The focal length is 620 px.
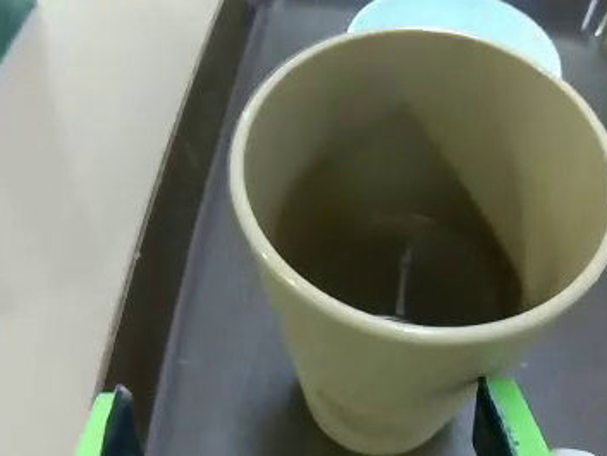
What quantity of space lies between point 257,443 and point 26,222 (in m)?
0.174

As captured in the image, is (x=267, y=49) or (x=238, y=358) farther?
(x=267, y=49)

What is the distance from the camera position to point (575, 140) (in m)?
0.138

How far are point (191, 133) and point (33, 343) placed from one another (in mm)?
136

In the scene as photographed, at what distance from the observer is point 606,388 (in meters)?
0.261

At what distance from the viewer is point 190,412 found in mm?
262

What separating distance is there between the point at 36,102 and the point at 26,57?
0.050 meters

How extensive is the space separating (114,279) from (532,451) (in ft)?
0.786

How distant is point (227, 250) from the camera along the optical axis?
12.05 inches

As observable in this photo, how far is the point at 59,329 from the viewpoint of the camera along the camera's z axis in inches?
11.26

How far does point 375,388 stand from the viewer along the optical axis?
14.0 cm

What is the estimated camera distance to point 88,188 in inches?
13.07

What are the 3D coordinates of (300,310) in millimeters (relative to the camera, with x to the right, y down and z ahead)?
(-1, 16, 118)

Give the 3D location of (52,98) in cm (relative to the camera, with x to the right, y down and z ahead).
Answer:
(-16.1, -8.1, 37.2)

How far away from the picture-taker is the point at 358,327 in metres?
0.106

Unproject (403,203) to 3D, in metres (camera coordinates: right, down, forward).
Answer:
(0.034, -0.008, 0.209)

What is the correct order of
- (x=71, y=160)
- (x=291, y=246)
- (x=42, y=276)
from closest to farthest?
1. (x=291, y=246)
2. (x=42, y=276)
3. (x=71, y=160)

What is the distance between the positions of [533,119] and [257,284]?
0.573ft

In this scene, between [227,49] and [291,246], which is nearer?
[291,246]

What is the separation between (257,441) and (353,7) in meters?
0.294

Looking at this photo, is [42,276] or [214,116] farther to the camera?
[214,116]

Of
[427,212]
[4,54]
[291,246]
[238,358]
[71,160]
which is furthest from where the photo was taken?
[4,54]

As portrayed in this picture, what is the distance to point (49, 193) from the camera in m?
0.330
